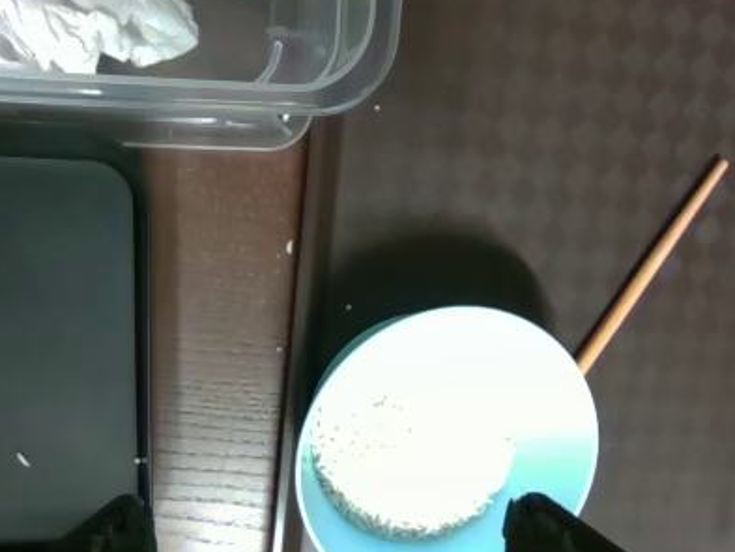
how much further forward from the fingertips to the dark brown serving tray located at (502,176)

7.4 in.

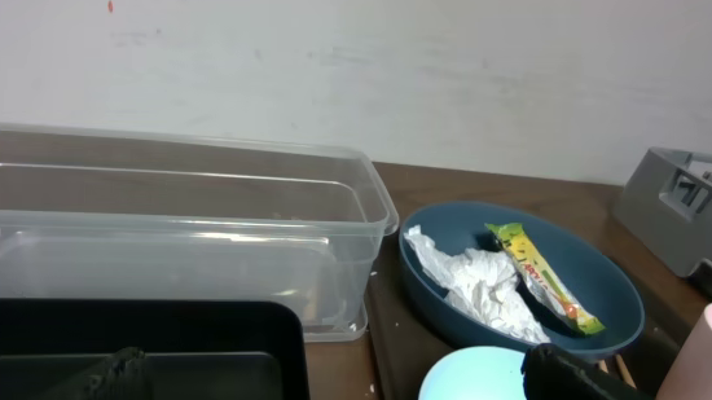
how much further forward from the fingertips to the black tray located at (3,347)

5.1 in.

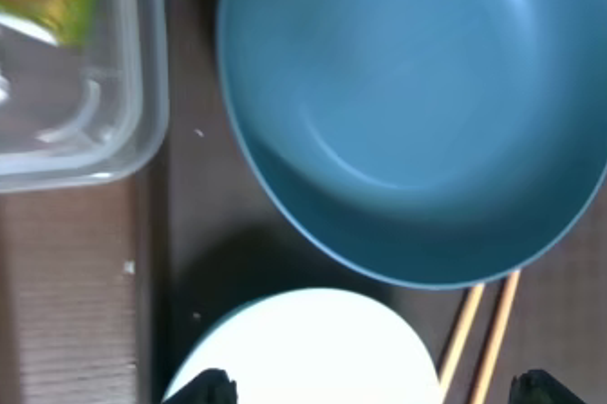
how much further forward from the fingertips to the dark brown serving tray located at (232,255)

6.1 in.

